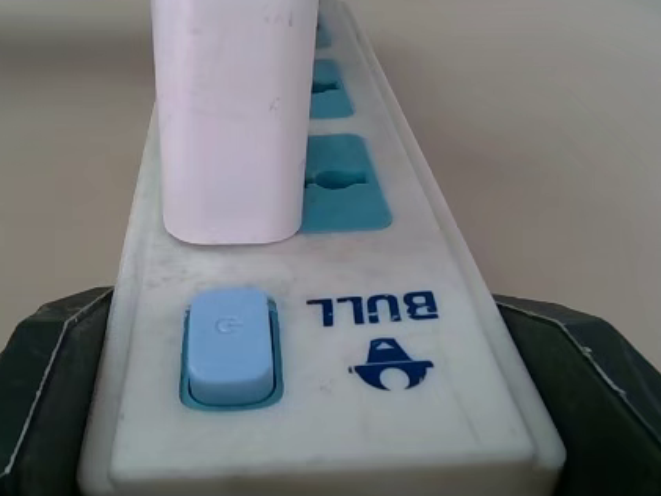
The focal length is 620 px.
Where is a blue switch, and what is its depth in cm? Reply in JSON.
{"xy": [226, 344], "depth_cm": 7.7}
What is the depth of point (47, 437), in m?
0.06
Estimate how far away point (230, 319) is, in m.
0.08
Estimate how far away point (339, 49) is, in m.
0.16
